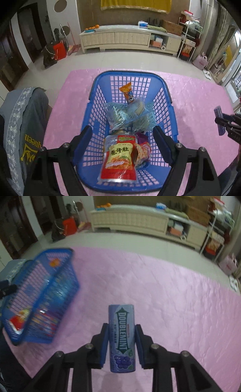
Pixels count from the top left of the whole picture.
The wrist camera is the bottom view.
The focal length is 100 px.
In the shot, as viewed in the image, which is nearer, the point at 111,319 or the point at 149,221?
the point at 111,319

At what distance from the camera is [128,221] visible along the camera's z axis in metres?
1.206

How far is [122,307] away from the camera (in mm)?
106

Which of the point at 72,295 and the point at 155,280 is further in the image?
the point at 155,280

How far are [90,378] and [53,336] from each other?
248 millimetres

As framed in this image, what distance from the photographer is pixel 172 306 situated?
273mm

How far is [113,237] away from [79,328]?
1367mm

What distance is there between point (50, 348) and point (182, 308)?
16.13 inches

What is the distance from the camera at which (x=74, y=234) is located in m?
1.536

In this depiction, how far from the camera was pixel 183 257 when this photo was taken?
106.5cm

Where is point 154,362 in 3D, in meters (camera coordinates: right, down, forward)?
(0.026, 0.050, 0.062)

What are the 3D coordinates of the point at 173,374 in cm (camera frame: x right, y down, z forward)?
(13.4, 20.2, 17.6)

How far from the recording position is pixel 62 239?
149.2 cm

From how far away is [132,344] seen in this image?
0.319ft

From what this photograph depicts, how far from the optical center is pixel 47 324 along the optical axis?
7.59 inches

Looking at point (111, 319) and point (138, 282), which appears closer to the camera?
point (111, 319)

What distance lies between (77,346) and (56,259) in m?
0.269
